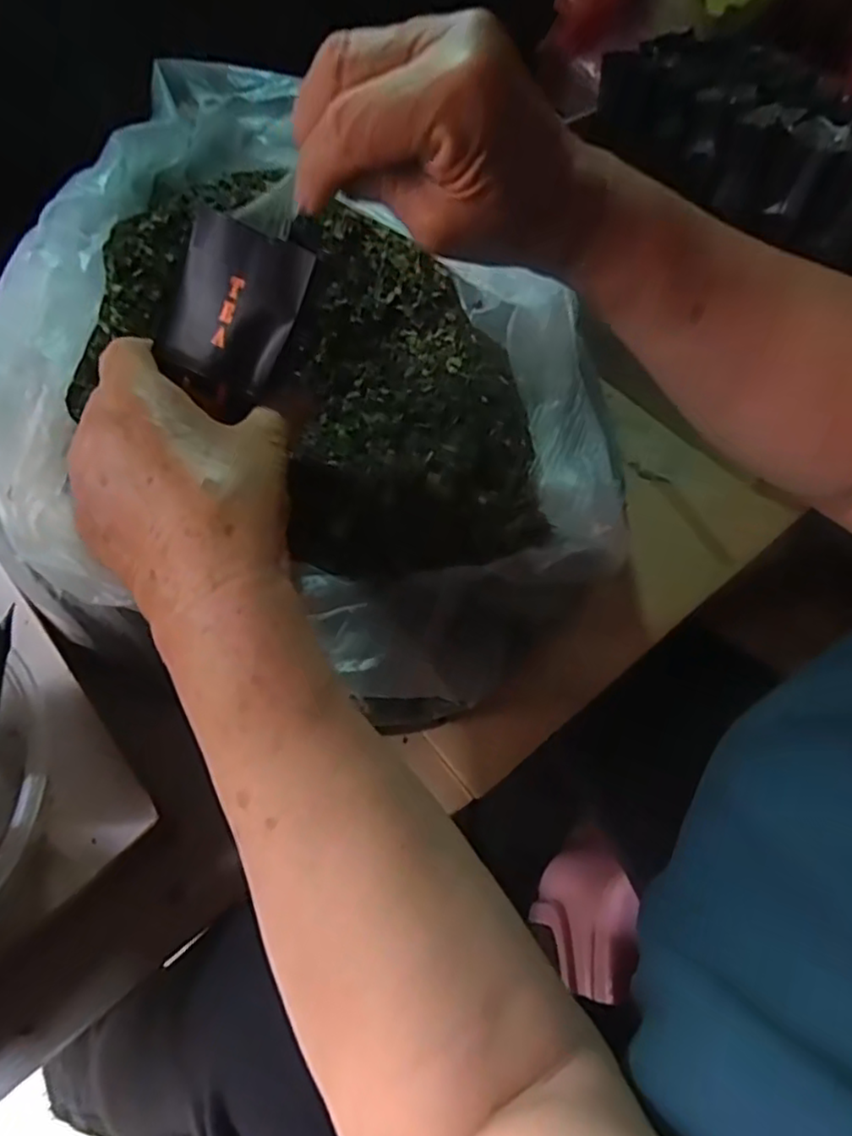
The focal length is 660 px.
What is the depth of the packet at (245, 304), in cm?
27.1
